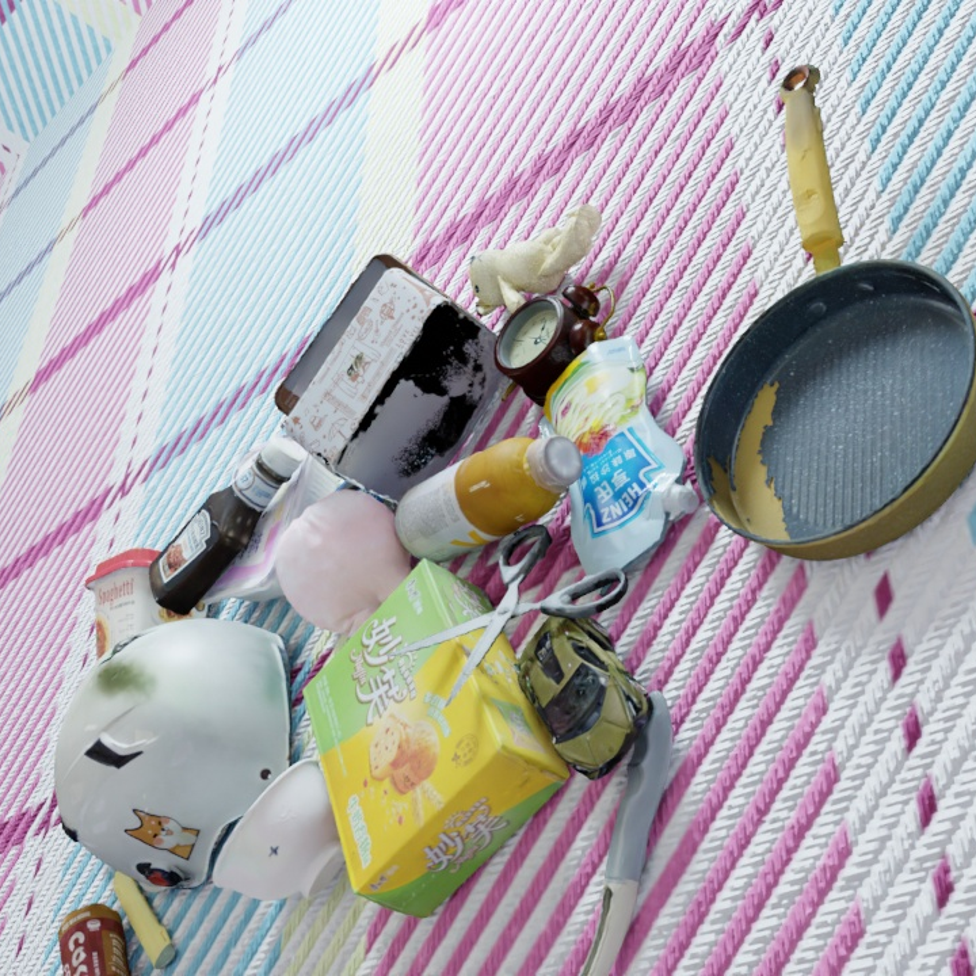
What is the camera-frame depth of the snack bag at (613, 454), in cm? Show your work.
Edges: (584, 350), (644, 558)
Real size across the line of sight ~ 15.9 cm
Size in the image = sqrt((644 - 584)**2 + (558 - 350)**2) = 216 px
Focal length ~ 1240 px
Distance from the camera = focal length * real size / size in the image = 1240 * 15.9 / 216 = 91.3 cm
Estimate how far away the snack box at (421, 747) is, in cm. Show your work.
Edges: (433, 563), (415, 916)
Real size across the line of sight ~ 25.7 cm
Size in the image = sqrt((433 - 415)**2 + (916 - 563)**2) = 353 px
Distance from the camera = focal length * real size / size in the image = 1240 * 25.7 / 353 = 90.3 cm
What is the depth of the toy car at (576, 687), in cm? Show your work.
Edges: (537, 626), (624, 757)
Real size across the line of sight ~ 10.4 cm
Size in the image = sqrt((624 - 537)**2 + (757 - 626)**2) = 157 px
Distance from the camera = focal length * real size / size in the image = 1240 * 10.4 / 157 = 82.1 cm
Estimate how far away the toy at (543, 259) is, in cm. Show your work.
Edges: (470, 282), (601, 220)
Real size across the line of sight ~ 12.7 cm
Size in the image = sqrt((601 - 470)**2 + (282 - 220)**2) = 145 px
Distance from the camera = focal length * real size / size in the image = 1240 * 12.7 / 145 = 108.6 cm
